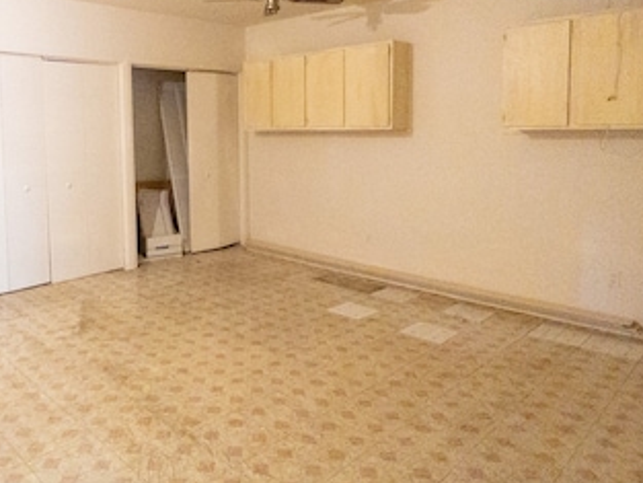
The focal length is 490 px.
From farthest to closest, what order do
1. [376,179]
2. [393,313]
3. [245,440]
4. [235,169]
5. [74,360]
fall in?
[235,169], [376,179], [393,313], [74,360], [245,440]

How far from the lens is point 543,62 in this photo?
13.2 ft

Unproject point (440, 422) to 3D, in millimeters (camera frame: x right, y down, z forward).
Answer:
(582, 928, 2992)

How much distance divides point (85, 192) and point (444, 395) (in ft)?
13.0

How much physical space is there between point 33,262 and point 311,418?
3.43 m

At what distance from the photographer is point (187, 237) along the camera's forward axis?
20.5 feet

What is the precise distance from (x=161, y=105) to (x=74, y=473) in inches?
191

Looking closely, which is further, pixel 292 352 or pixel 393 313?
pixel 393 313

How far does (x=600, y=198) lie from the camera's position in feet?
14.3

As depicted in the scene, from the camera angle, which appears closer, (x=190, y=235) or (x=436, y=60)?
(x=436, y=60)

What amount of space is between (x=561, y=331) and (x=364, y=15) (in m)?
3.50

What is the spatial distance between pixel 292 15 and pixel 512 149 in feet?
9.52

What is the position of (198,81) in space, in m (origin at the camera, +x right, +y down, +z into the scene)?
(-1.60, -2.07, 5.82)

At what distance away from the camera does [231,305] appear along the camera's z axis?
4.53m

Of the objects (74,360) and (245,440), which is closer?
(245,440)

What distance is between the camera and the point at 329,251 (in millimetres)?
6054

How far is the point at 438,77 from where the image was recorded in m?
4.89

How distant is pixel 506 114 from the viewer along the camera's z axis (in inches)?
168

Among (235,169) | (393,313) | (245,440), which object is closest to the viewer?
(245,440)

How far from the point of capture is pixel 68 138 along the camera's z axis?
15.5 ft

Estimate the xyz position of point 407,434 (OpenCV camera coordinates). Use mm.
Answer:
(391, 958, 2854)

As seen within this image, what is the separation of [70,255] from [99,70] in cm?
206

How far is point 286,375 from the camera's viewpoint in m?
3.34
